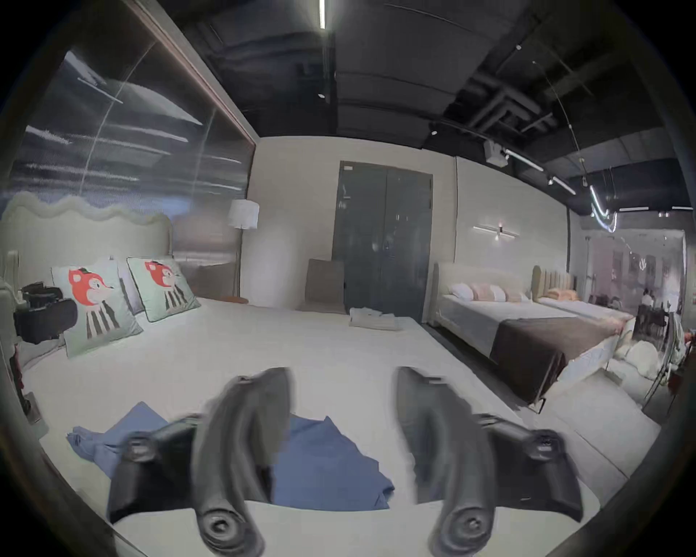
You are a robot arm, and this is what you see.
Operator: Where along the depth axis is the surface at <217, 195>, counting from the camera? Measure in centimetres. Roughly is fine. Don't use digits.
Robot: Two hundred three centimetres
Operator: From this vantage point, how far off is the surface at <194, 333>? Measure in centimetres. Roughly is fine. Don't use digits.
Robot: Seventy-five centimetres
Operator: The surface at <448, 322> — depth? Measure in centimetres. Roughly is fine. Don't use digits.
Robot: Two hundred forty-one centimetres
Operator: Please tell me whether the surface at <441, 227> or the surface at <317, 307> is farther from the camera.
Robot: The surface at <441, 227>
Operator: What depth does the camera see the surface at <375, 266> at? Measure in centimetres. Roughly is fine. Don't use digits.
Robot: Two hundred ninety-six centimetres
